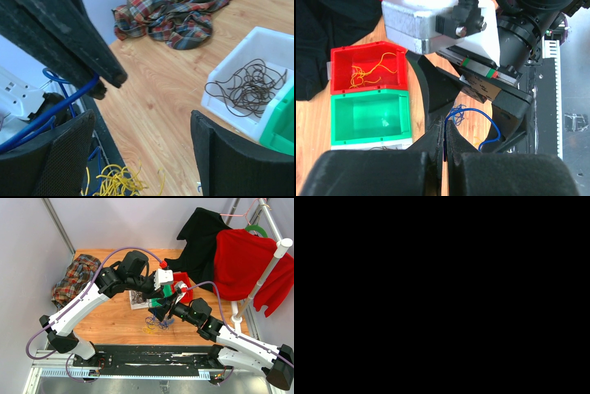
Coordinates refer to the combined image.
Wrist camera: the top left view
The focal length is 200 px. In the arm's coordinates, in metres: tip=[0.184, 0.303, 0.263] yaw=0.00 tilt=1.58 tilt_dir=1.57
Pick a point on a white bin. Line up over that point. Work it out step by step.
White bin: pixel (229, 111)
Where the gripper would land: (206, 195)
Gap right in the image ≈ 0.067 m
Gap up in the image ≈ 0.116 m
Image right, in the arm's axes = (cos(yaw), sin(yaw)) = (cos(0.00), sin(0.00)) = (1.000, 0.000)
Image up, in the arm's axes = (-sin(yaw), cos(yaw)) = (0.000, 1.000)
Move = gap right * image right + gap up * image up = 0.067 * (1.000, 0.000) + 0.116 * (0.000, 1.000) = (0.067, 0.116) m
Target = tip + move = (0.184, 0.303) + (0.067, 0.116) = (0.251, 0.419) m
Distance to move = sqrt(0.067^2 + 0.116^2) = 0.134 m
Already lined up (within 0.02 m)? 0.134 >= 0.02, so no
